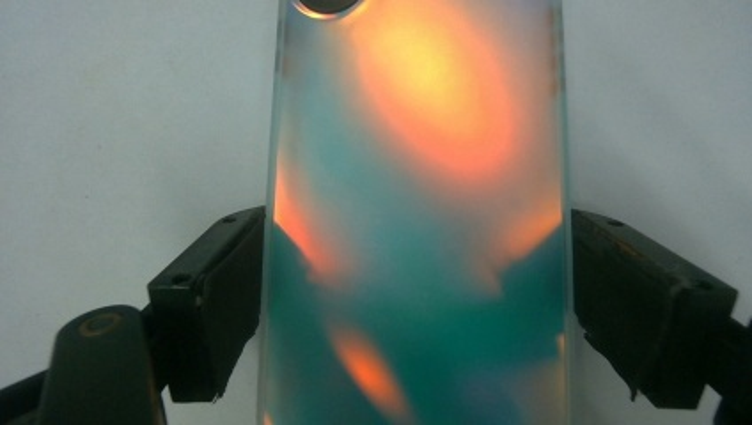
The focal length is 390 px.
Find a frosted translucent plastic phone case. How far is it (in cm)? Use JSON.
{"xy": [415, 284], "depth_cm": 8.5}
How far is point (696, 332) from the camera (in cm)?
6.1
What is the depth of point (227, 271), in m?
0.07
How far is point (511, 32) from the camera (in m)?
0.09
